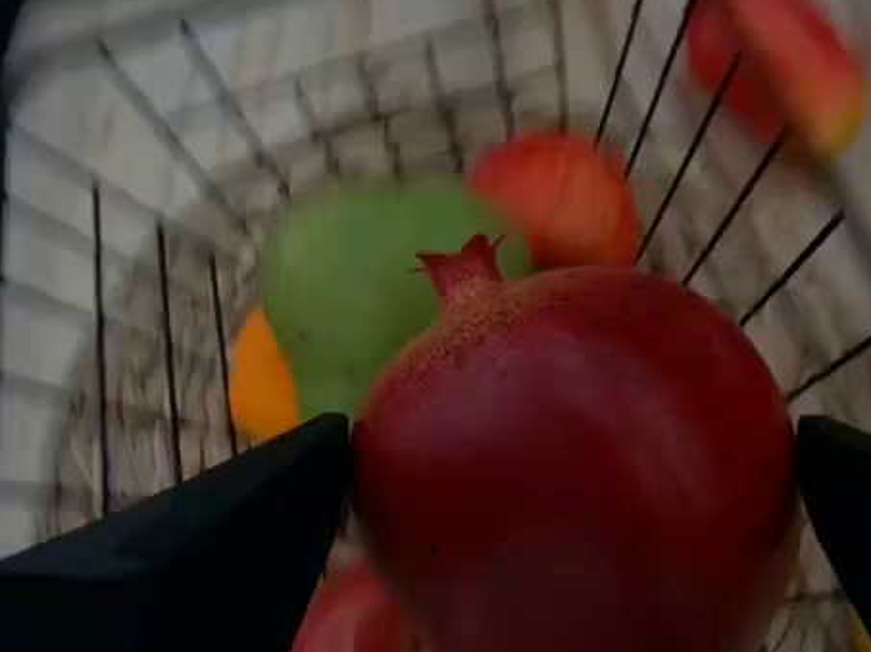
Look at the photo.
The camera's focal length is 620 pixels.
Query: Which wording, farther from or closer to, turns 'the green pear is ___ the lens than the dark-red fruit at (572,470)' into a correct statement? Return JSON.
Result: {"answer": "farther from"}
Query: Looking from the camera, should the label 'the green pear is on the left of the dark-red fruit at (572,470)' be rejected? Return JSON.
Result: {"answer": "no"}
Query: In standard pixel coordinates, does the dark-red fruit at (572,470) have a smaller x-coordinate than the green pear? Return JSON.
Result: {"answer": "no"}
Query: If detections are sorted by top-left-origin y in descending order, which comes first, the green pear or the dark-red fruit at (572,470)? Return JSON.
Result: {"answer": "the dark-red fruit"}
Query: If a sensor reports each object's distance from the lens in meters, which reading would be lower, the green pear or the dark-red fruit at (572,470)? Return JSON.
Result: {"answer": "the dark-red fruit"}
